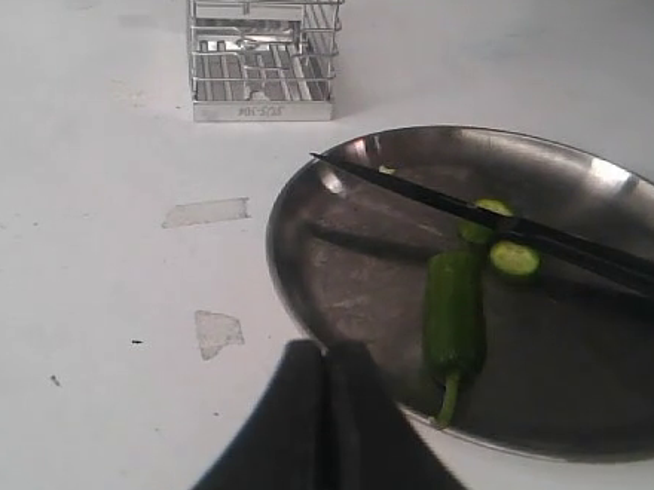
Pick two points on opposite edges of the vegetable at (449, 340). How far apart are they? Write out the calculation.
Real size ≈ 2.8 cm
Edge pixels: (422, 340), (485, 340)
Size in pixels = 485 - 422 = 63 px
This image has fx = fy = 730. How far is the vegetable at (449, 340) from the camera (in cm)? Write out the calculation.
Distance = focal length * real size / size in pixels = 730 * 2.8 / 63 = 32.4 cm
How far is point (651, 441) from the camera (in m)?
0.302
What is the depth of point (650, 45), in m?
0.695
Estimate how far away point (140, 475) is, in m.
0.277
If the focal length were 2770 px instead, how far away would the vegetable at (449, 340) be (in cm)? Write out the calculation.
Distance = focal length * real size / size in pixels = 2770 * 2.8 / 63 = 123.1 cm
